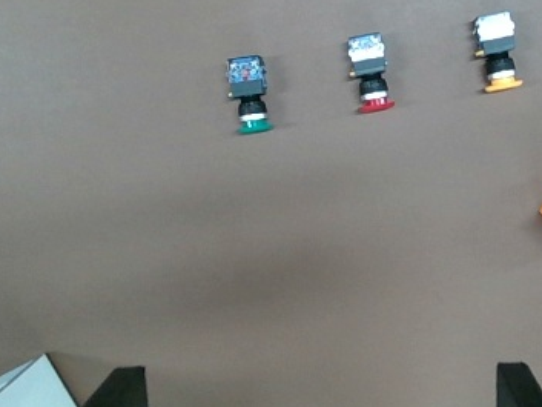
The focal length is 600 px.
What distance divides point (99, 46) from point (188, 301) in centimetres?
29.6

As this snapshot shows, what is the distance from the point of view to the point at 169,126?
2.170ft

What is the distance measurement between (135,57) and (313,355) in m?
0.38

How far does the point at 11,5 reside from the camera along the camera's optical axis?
66.0 cm

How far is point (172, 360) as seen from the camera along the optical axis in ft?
2.37

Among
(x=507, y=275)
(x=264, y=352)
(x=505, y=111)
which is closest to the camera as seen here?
(x=505, y=111)

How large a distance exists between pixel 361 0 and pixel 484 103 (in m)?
0.17

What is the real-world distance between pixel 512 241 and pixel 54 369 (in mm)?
545

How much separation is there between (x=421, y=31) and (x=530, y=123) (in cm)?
15.2

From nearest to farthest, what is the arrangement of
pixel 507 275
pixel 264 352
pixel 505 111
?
1. pixel 505 111
2. pixel 507 275
3. pixel 264 352

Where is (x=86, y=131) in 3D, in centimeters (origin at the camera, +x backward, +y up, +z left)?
(-67.8, 8.0, 19.8)

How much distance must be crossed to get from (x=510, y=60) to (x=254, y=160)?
0.29m

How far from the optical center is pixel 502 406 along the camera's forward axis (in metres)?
0.14

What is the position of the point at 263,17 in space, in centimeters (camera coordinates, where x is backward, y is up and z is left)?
(-61.9, 19.5, 0.8)

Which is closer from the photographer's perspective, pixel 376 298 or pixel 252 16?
pixel 252 16

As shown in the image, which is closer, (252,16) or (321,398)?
(252,16)

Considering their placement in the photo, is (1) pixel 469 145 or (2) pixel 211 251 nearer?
(1) pixel 469 145

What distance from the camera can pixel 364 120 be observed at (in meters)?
0.62

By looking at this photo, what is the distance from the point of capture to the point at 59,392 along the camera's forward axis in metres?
0.73

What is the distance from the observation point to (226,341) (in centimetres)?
70.6

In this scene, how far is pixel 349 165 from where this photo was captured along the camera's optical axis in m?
0.64

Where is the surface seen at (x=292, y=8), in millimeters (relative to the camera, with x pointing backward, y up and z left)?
(-611, 204, -22)

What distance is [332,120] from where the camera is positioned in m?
0.63
